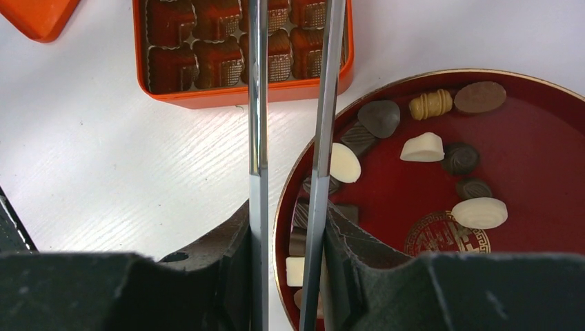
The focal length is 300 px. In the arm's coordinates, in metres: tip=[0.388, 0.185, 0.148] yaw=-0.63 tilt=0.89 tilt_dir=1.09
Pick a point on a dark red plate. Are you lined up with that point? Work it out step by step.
Dark red plate: pixel (527, 137)
Where the gripper would land if it went straight down: (315, 182)
Error right in the image ~ 0.176 m
Error up in the image ~ 0.039 m
Image right, in the arm's axes = (cos(yaw), sin(yaw)) = (cos(-0.63), sin(-0.63)) = (0.808, -0.589)
Image up, in the arm's axes = (-sin(yaw), cos(yaw)) = (0.589, 0.808)
Move = error right * image right + error up * image up = 0.176 * (0.808, -0.589) + 0.039 * (0.589, 0.808) = (0.165, -0.072) m
Goal = tip + move = (0.388, 0.185) + (0.165, -0.072) = (0.553, 0.113) m
Distance to move = sqrt(0.165**2 + (-0.072)**2) = 0.180 m
Lined up (within 0.02 m)? 0.180 >= 0.02, so no
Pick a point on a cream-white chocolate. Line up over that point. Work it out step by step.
Cream-white chocolate: pixel (480, 213)
Where the gripper would land if it went straight down: (315, 182)
Error right in the image ~ 0.134 m
Error up in the image ~ -0.022 m
Image right, in the arm's axes = (cos(yaw), sin(yaw)) = (cos(-0.63), sin(-0.63)) = (0.808, -0.589)
Image up, in the arm's axes = (-sin(yaw), cos(yaw)) = (0.589, 0.808)
Move = error right * image right + error up * image up = 0.134 * (0.808, -0.589) + (-0.022) * (0.589, 0.808) = (0.095, -0.097) m
Goal = tip + move = (0.388, 0.185) + (0.095, -0.097) = (0.483, 0.088) m
Distance to move = sqrt(0.095**2 + (-0.097)**2) = 0.136 m
Lined up before moving (within 0.02 m)? 0.136 >= 0.02, so no
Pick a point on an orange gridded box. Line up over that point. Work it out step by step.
Orange gridded box: pixel (192, 38)
Where the gripper would land if it went straight down: (315, 182)
Error right in the image ~ -0.106 m
Error up in the image ~ 0.130 m
Image right, in the arm's axes = (cos(yaw), sin(yaw)) = (cos(-0.63), sin(-0.63)) = (0.808, -0.589)
Image up, in the arm's axes = (-sin(yaw), cos(yaw)) = (0.589, 0.808)
Move = error right * image right + error up * image up = -0.106 * (0.808, -0.589) + 0.130 * (0.589, 0.808) = (-0.009, 0.167) m
Goal = tip + move = (0.388, 0.185) + (-0.009, 0.167) = (0.379, 0.352) m
Distance to move = sqrt((-0.009)**2 + 0.167**2) = 0.167 m
Lined up before moving (within 0.02 m)? 0.167 >= 0.02, so no
